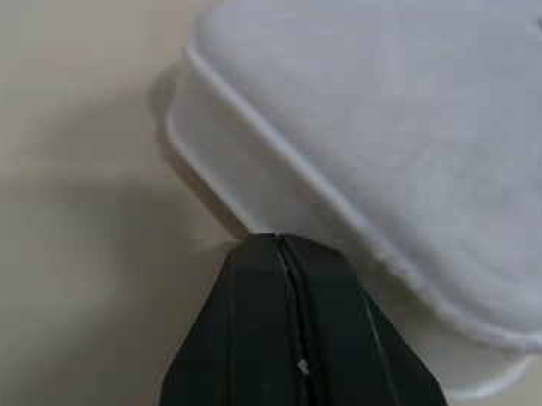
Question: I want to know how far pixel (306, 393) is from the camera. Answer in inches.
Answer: about 2.4 inches

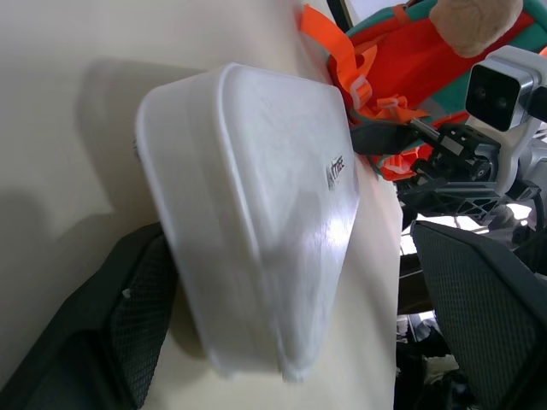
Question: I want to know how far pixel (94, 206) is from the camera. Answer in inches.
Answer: about 3.4 inches

